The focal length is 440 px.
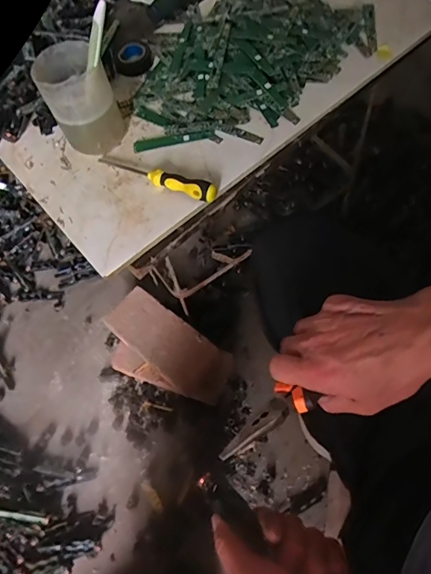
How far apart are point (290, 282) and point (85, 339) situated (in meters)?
0.54

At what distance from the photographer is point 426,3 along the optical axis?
567 mm

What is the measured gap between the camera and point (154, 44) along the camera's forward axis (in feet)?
1.99

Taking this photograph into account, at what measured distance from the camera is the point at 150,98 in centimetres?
56.7

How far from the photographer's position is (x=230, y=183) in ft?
1.65

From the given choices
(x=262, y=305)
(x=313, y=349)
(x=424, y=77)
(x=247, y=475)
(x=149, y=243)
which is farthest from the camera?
(x=424, y=77)

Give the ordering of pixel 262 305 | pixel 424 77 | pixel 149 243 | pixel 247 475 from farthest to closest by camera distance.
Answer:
pixel 424 77 > pixel 247 475 > pixel 262 305 > pixel 149 243

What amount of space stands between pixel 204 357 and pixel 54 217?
37.4 centimetres

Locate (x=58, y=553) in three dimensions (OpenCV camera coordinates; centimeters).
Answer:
(-24.9, 42.2, 69.4)

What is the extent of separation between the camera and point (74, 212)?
1.641 feet

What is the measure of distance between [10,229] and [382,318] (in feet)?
2.96

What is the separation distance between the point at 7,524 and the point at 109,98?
2.257 ft

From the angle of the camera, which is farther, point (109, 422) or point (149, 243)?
point (109, 422)

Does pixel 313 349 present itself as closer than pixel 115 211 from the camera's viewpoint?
Yes

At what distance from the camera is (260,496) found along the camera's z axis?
2.404 ft

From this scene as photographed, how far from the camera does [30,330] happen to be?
908 millimetres

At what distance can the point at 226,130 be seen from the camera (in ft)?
1.75

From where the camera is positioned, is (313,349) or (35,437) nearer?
(313,349)

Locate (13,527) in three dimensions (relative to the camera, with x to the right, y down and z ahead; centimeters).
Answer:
(-33.6, 39.9, 72.8)

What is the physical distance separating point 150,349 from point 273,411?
0.48 meters

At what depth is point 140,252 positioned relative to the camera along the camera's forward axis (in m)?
0.47

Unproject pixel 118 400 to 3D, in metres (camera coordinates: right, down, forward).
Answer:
(-0.183, 0.213, 0.822)

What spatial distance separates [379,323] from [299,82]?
357mm
